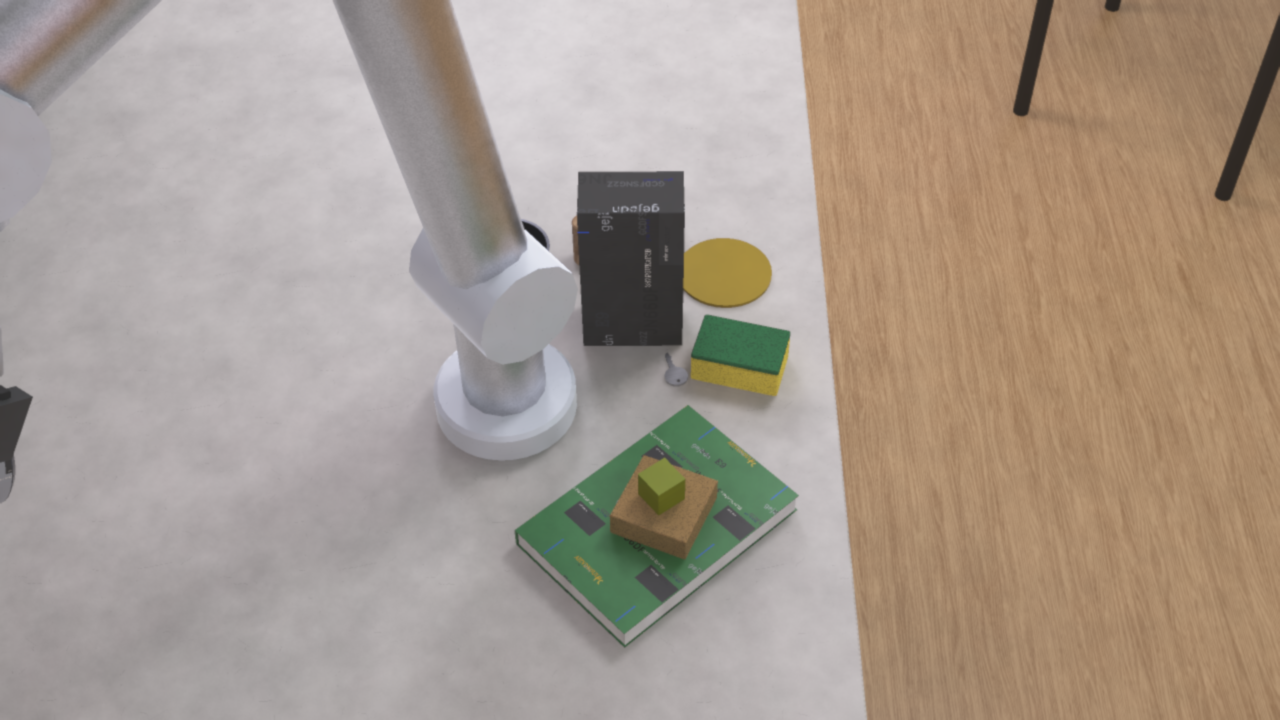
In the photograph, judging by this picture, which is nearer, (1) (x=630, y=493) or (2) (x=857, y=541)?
(1) (x=630, y=493)

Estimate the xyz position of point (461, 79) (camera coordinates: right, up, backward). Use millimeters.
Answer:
(-133, 209, -1174)

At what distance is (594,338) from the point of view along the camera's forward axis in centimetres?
157.7

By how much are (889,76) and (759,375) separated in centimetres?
151.0

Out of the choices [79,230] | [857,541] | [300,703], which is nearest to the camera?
[300,703]

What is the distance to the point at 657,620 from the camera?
1372 millimetres

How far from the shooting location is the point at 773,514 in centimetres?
142.0

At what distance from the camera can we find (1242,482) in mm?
2274

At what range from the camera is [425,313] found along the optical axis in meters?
1.618

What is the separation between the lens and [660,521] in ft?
4.536

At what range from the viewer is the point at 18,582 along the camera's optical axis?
4.607 feet

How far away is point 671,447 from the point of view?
147.1cm

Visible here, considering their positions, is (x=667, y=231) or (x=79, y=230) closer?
(x=667, y=231)

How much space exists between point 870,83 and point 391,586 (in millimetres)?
1761

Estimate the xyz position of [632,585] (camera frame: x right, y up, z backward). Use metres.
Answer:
(-0.007, -0.196, -1.371)

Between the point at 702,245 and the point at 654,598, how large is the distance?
0.457m

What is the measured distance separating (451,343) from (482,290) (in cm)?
26.2

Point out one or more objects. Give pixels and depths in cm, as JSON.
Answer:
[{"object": "book", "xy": [640, 571], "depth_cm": 138.0}, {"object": "key", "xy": [675, 373], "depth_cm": 155.8}]
